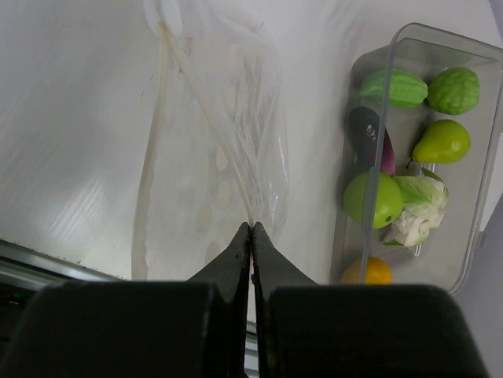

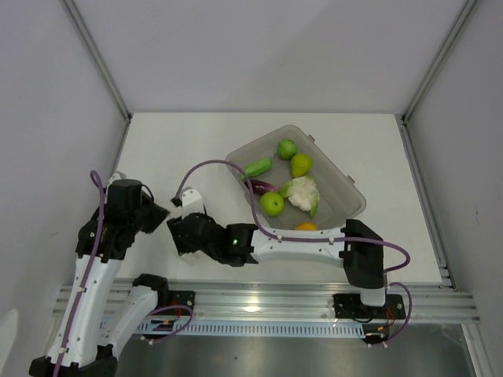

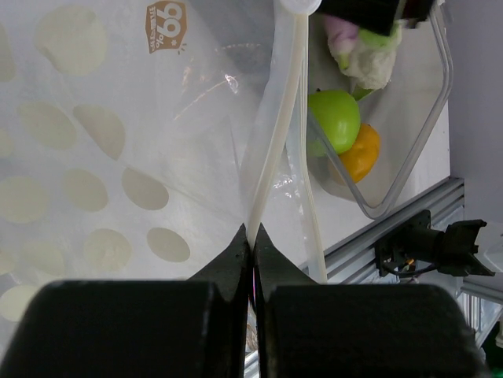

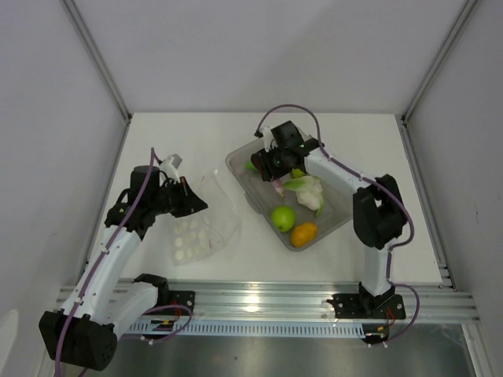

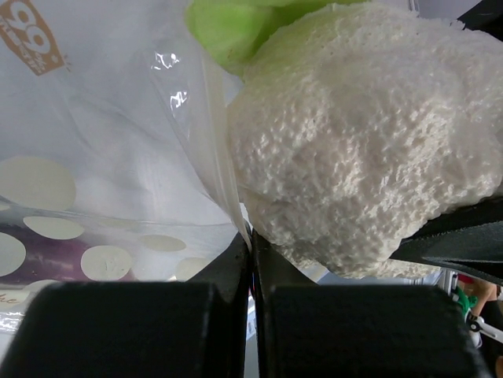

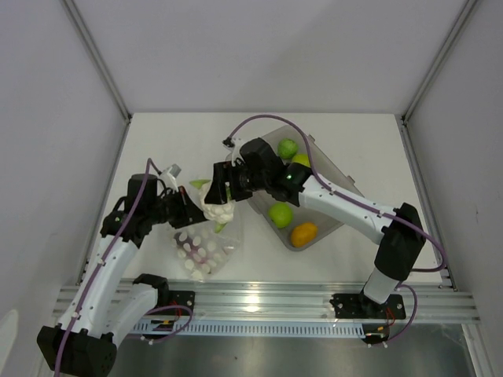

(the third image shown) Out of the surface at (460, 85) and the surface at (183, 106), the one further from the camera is the surface at (460, 85).
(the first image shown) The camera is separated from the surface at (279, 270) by 90 millimeters.
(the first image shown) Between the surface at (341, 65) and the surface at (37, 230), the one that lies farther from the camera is the surface at (341, 65).
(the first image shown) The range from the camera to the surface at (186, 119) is 317 millimeters.
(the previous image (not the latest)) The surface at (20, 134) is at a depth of 234 millimeters.
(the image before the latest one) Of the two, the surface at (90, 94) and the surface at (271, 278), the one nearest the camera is the surface at (271, 278).
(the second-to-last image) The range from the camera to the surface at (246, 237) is 125 millimeters.
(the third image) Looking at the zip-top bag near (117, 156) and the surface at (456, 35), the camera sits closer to the zip-top bag near (117, 156).
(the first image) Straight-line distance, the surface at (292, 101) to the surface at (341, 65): 94 millimeters.
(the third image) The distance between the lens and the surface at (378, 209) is 391 millimeters.
